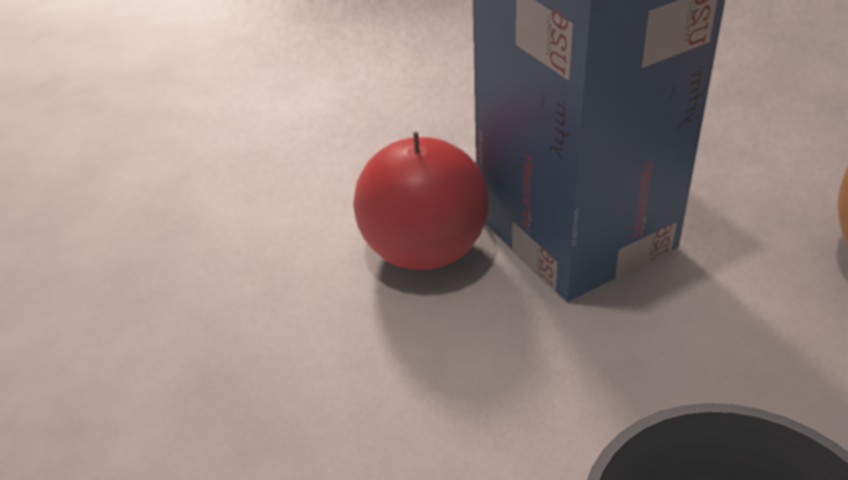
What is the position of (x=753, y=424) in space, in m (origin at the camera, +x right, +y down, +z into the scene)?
(0.090, 0.051, 0.235)

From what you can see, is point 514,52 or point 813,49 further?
point 813,49

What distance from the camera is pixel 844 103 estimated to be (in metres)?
0.495

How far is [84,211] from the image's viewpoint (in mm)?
457

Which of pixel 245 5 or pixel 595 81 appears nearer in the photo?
pixel 595 81

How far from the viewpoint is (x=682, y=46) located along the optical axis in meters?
0.329

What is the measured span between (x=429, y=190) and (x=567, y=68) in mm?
84

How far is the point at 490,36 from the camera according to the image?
357 millimetres

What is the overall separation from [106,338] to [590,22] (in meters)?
0.250

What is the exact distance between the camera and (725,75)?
1.722 feet

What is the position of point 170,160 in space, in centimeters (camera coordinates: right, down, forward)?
(-14.5, -4.5, 48.9)

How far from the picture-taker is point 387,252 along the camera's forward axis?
1.263 ft

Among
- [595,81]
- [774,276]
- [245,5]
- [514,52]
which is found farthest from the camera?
[245,5]

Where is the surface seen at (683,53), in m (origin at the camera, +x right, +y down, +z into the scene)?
(0.100, -0.072, 0.331)

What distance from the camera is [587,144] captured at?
332mm

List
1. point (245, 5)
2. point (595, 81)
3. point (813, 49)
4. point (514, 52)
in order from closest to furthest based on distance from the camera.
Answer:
1. point (595, 81)
2. point (514, 52)
3. point (813, 49)
4. point (245, 5)

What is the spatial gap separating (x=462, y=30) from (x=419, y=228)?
0.848ft

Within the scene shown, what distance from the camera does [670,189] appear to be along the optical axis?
14.90 inches

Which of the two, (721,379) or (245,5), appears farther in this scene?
(245,5)

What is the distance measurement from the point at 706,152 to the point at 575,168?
160 mm

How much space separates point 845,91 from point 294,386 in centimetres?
36.7

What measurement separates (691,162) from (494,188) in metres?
0.090

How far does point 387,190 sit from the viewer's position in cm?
37.3
